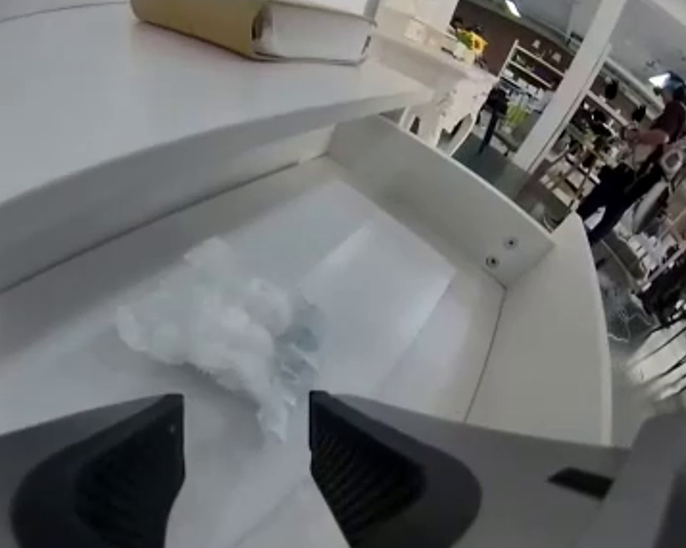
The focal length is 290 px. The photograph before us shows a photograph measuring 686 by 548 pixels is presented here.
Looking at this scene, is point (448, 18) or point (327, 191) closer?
point (327, 191)

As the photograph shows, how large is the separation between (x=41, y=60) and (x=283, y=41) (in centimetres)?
17.4

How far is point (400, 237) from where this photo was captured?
0.307 m

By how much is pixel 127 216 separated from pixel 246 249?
9.6 cm

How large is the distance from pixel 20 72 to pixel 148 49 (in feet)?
0.297

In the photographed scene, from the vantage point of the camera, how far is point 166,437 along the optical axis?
0.071m

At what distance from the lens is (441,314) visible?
27.2 centimetres

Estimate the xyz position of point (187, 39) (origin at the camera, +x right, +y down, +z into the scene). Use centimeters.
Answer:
(-11.5, -19.9, 17.3)

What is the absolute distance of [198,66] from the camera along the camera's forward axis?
0.134m

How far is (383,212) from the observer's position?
0.323m

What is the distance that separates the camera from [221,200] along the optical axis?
23.4 cm

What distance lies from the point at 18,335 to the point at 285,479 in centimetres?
17.6

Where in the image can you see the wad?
(223, 329)

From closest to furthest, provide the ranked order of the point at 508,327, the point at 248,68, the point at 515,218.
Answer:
the point at 248,68
the point at 508,327
the point at 515,218

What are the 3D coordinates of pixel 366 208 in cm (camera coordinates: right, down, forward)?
(2.6, -6.9, 31.4)

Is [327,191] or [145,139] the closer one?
[145,139]

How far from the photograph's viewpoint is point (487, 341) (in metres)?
0.281

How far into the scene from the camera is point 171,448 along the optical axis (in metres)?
0.075
